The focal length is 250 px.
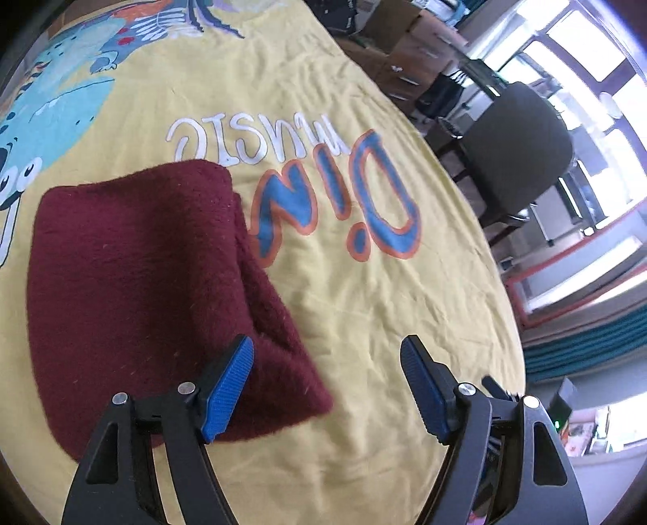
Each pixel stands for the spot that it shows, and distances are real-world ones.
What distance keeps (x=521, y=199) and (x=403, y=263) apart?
2.549ft

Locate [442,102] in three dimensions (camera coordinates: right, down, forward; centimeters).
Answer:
(72.8, -105.8, 113.8)

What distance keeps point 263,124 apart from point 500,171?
88.5cm

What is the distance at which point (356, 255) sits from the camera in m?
0.294

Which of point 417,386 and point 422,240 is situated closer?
point 417,386

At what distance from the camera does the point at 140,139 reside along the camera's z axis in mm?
233

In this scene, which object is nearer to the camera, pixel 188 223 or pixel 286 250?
pixel 188 223

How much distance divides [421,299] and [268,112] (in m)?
0.371

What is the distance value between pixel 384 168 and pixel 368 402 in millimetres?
351

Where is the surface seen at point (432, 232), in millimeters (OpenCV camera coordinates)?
(175, -67, 374)

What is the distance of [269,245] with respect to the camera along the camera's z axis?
0.259 meters

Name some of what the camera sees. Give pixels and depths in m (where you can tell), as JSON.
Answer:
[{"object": "dark red fleece garment", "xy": [137, 282]}, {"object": "yellow bedspread", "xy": [364, 307], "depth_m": 0.276}]

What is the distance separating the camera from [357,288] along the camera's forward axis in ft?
0.920

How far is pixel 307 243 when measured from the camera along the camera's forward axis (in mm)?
274

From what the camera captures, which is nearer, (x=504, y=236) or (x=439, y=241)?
(x=439, y=241)

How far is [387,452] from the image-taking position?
0.767 ft

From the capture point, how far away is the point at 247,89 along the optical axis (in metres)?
0.343

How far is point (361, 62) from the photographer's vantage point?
40.14 inches
